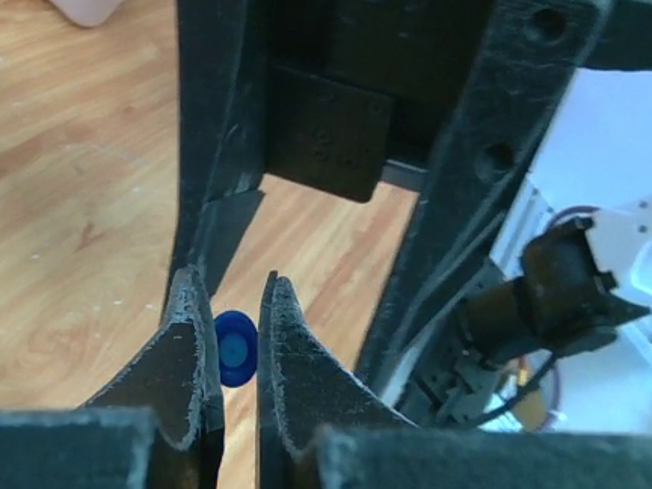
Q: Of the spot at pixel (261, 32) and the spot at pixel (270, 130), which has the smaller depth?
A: spot at pixel (261, 32)
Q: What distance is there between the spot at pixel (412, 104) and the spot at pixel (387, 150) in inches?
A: 0.8
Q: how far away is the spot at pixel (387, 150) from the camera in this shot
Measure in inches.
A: 8.1
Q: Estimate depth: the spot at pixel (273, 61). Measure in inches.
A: 7.4
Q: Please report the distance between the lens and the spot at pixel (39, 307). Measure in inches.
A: 13.5
